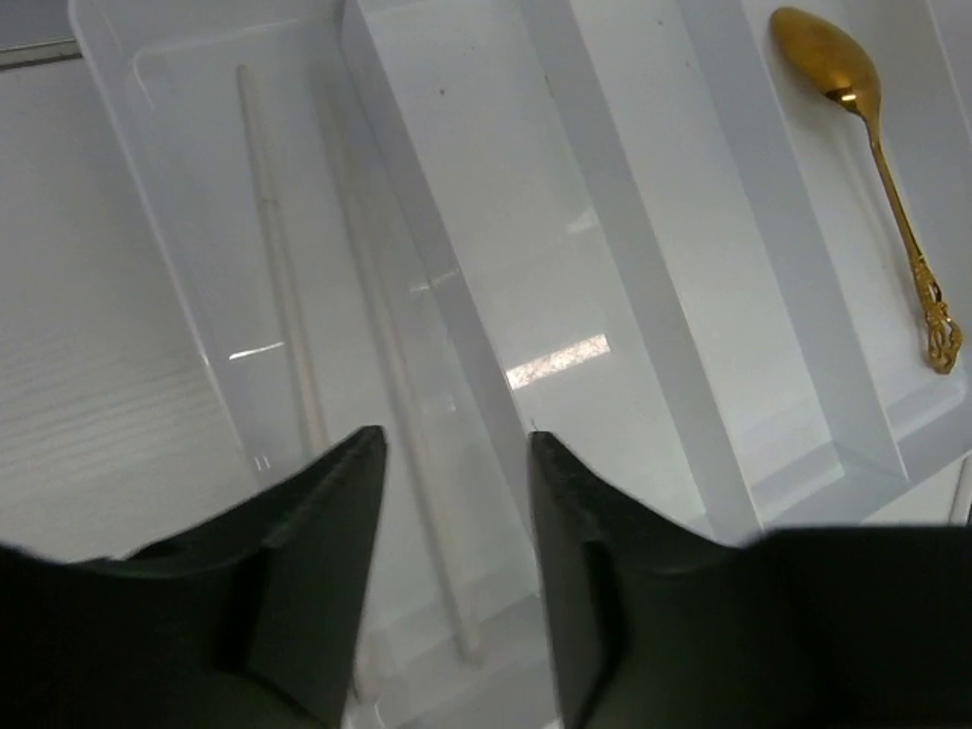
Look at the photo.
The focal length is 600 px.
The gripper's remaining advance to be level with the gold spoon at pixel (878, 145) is 183mm.
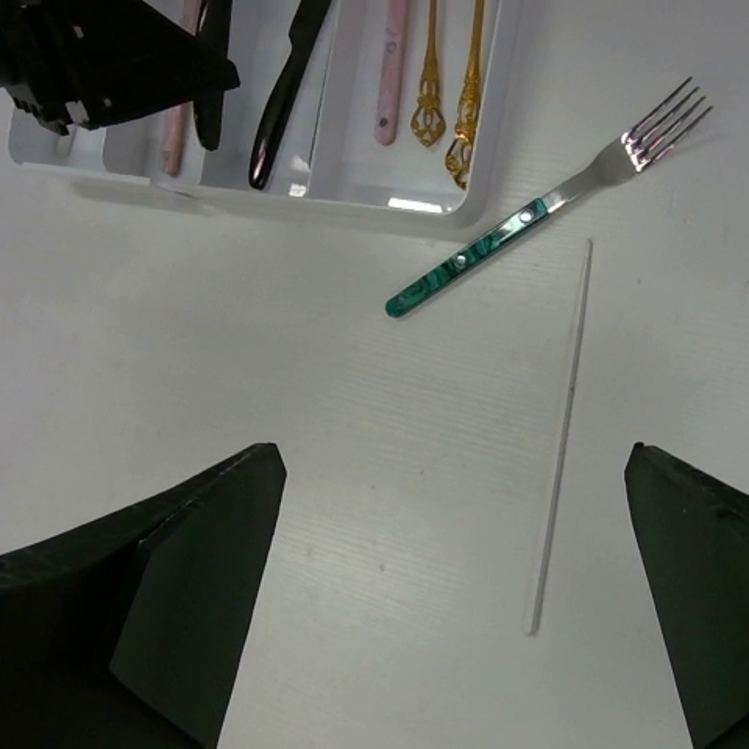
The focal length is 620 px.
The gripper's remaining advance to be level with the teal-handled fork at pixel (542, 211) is 220mm.
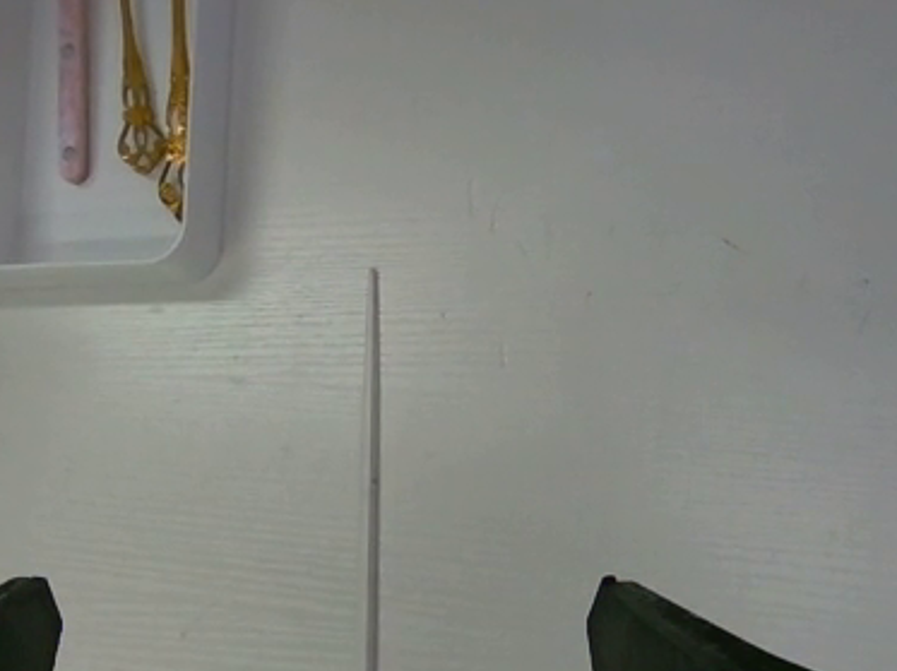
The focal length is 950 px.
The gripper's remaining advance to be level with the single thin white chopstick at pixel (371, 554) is 142mm.
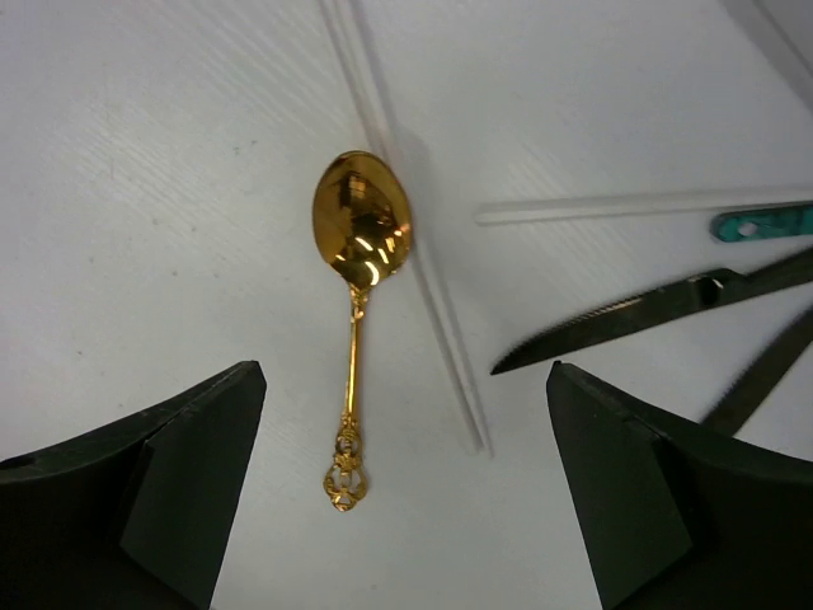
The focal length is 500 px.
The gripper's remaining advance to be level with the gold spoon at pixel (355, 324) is 71mm.
